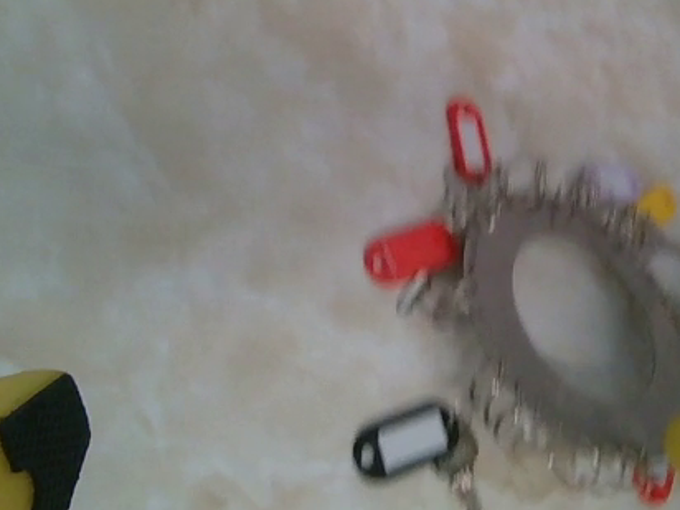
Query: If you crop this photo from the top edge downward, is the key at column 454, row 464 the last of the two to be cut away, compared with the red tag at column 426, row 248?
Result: yes
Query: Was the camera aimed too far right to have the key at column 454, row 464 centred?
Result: no
